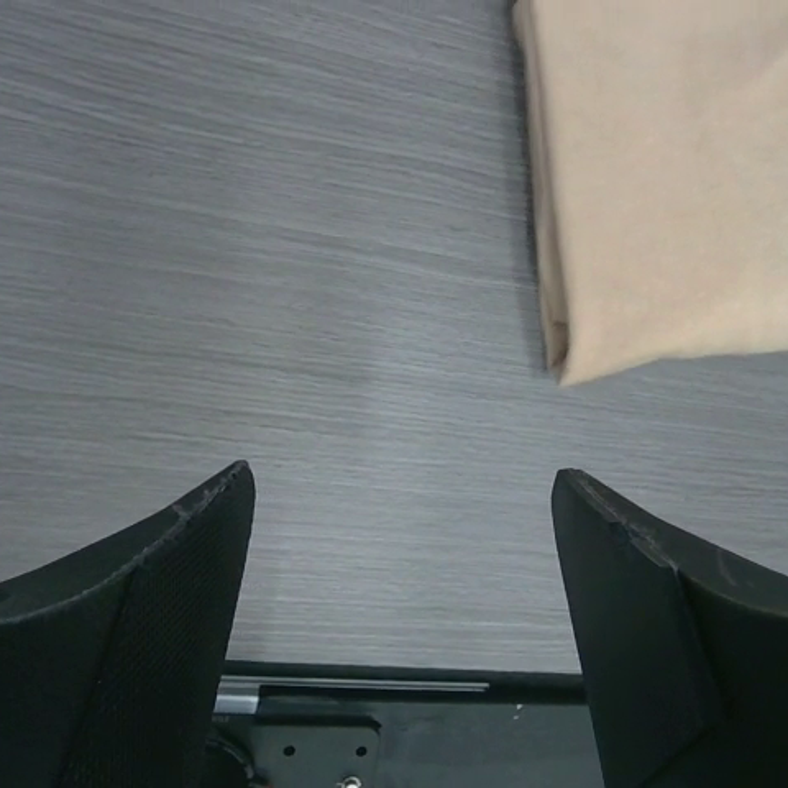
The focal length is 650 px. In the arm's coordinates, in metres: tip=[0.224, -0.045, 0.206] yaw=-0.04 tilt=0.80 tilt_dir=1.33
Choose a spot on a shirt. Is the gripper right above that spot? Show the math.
Shirt: at (721, 189)
Going straight down, the gripper lands at: (336, 396)
Gap right in the image ≈ 0.193 m
Gap up in the image ≈ 0.107 m
Image right, in the arm's axes = (cos(yaw), sin(yaw)) = (cos(-0.04), sin(-0.04)) = (0.999, -0.040)
Image up, in the arm's axes = (-sin(yaw), cos(yaw)) = (0.040, 0.999)
Move = gap right * image right + gap up * image up = 0.193 * (0.999, -0.040) + 0.107 * (0.040, 0.999) = (0.197, 0.099) m
New position = tip + move = (0.224, -0.045) + (0.197, 0.099) = (0.421, 0.054) m
Distance to move = sqrt(0.197^2 + 0.099^2) = 0.220 m
Lined up (within 0.02 m)? 0.220 >= 0.02, so no
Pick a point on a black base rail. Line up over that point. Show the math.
Black base rail: at (389, 682)
Going straight down, the gripper lands at: (336, 396)
Gap right in the image ≈ 0.030 m
Gap up in the image ≈ -0.166 m
Image right, in the arm's axes = (cos(yaw), sin(yaw)) = (cos(-0.04), sin(-0.04)) = (0.999, -0.040)
Image up, in the arm's axes = (-sin(yaw), cos(yaw)) = (0.040, 0.999)
Move = gap right * image right + gap up * image up = 0.030 * (0.999, -0.040) + (-0.166) * (0.040, 0.999) = (0.023, -0.167) m
New position = tip + move = (0.224, -0.045) + (0.023, -0.167) = (0.247, -0.212) m
Distance to move = sqrt(0.023^2 + (-0.167)^2) = 0.169 m
Lined up before the move (within 0.02 m)? 0.169 >= 0.02, so no
